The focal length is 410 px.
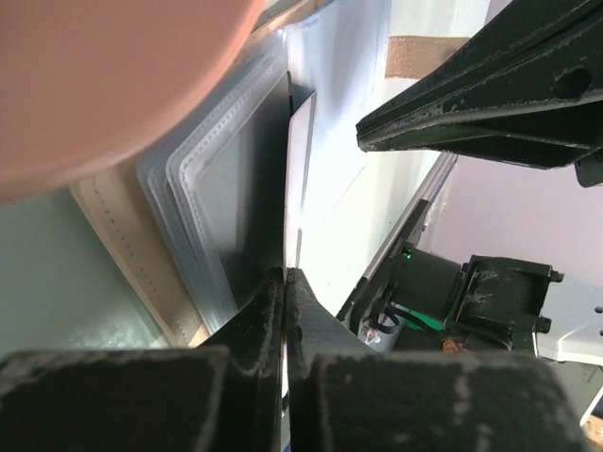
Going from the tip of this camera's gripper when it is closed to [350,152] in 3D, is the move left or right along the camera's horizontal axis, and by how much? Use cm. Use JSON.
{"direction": "right", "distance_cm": 3.0}

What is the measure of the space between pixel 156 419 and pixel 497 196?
72.7 centimetres

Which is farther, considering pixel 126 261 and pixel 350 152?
pixel 350 152

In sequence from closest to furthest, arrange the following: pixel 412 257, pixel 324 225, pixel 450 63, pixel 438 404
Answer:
1. pixel 438 404
2. pixel 450 63
3. pixel 324 225
4. pixel 412 257

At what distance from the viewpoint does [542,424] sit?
0.030m

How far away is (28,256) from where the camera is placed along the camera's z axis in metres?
0.079

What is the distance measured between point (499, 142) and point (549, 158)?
20 millimetres

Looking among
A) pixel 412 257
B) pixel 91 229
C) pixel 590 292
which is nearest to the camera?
pixel 91 229

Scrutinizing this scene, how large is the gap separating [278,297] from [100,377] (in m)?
0.081

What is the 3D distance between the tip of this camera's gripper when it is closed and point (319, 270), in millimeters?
99

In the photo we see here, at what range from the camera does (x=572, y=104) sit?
0.362 ft

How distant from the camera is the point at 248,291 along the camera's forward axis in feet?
0.449

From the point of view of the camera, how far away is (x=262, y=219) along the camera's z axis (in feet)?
0.436

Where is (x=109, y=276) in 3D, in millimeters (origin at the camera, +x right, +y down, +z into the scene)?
(-48, 13, 100)

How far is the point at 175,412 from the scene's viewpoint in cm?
3.0

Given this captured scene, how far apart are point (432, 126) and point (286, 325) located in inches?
3.81

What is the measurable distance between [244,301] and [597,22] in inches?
4.88

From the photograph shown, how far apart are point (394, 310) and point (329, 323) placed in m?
0.344

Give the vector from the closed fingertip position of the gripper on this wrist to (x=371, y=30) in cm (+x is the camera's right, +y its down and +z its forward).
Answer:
(3.7, -10.4, 2.8)

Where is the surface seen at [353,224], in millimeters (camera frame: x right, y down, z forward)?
(35, -1, 277)

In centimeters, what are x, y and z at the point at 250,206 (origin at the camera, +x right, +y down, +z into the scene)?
(-1.6, -0.6, 12.2)

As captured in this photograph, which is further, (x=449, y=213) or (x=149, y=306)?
(x=449, y=213)

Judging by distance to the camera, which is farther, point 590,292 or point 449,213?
point 449,213

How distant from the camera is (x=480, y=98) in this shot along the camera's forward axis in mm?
128

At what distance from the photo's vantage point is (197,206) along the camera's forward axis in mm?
97

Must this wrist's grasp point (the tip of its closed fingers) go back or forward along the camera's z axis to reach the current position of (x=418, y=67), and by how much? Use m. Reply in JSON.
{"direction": "forward", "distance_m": 0.052}

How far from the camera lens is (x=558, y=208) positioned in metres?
0.635
